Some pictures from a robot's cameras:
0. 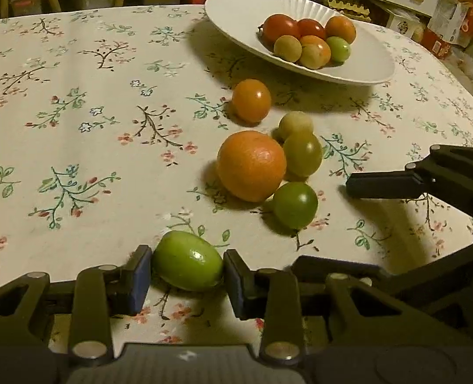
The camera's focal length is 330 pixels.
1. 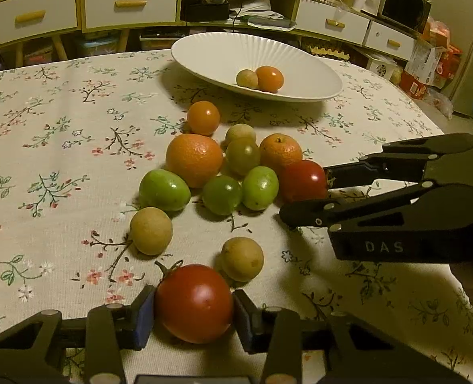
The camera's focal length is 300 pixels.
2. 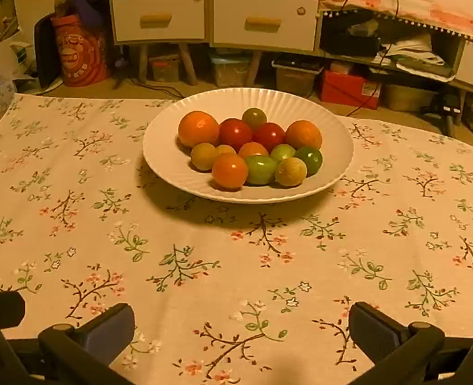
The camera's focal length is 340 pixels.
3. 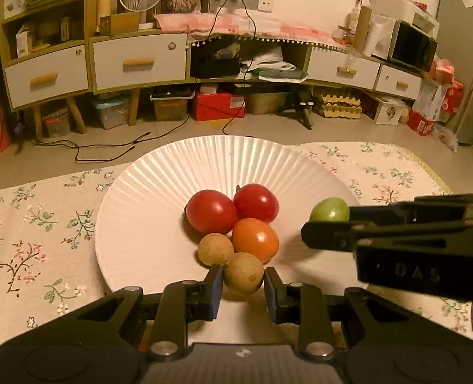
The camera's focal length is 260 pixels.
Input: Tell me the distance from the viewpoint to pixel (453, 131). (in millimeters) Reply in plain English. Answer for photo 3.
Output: The camera depth at pixel (453, 131) is 1440 millimetres.
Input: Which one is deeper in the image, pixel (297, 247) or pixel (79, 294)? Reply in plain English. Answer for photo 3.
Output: In terms of distance to the camera, between pixel (79, 294) and pixel (297, 247) the larger belongs to pixel (297, 247).
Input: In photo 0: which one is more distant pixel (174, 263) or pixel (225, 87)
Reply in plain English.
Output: Depth comparison of pixel (174, 263) and pixel (225, 87): the farther is pixel (225, 87).
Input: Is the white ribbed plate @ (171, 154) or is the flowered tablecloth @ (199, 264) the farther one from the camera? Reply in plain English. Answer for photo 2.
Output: Between the white ribbed plate @ (171, 154) and the flowered tablecloth @ (199, 264), the one lying at greater depth is the white ribbed plate.
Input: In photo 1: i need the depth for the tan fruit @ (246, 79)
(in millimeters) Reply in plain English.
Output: By my estimate, the tan fruit @ (246, 79) is 327 millimetres from the camera.
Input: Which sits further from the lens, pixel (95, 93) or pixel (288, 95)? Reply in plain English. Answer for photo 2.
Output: Of pixel (288, 95) and pixel (95, 93), the camera is farther from pixel (95, 93).
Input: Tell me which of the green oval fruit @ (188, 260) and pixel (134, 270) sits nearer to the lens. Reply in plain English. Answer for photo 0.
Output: Comparing the green oval fruit @ (188, 260) with pixel (134, 270), the nearer to the camera is pixel (134, 270).
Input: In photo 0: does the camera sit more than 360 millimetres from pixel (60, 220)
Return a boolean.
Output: false
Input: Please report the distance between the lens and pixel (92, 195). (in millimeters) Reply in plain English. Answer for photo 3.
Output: The camera depth at pixel (92, 195) is 238 millimetres.
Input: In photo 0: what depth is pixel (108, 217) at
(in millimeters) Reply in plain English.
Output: Pixel (108, 217) is at a depth of 169 millimetres.
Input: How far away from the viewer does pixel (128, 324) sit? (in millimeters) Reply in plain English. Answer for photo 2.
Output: Seen from the camera, pixel (128, 324) lies at a depth of 114 millimetres.
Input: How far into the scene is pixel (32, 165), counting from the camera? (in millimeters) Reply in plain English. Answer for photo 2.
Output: From where the picture was taken, pixel (32, 165) is about 359 millimetres away.
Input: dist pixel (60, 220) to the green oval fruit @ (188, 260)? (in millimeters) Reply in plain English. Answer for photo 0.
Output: distance from pixel (60, 220) to the green oval fruit @ (188, 260) is roughly 79 millimetres
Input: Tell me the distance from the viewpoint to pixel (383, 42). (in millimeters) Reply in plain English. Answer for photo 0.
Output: By my estimate, pixel (383, 42) is 443 millimetres from the camera.
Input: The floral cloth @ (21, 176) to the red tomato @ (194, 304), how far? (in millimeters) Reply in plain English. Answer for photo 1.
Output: The vector from the floral cloth @ (21, 176) to the red tomato @ (194, 304) has a length of 180 millimetres.
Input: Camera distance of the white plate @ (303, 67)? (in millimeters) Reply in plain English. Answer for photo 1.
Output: The distance between the lens and the white plate @ (303, 67) is 383 millimetres.
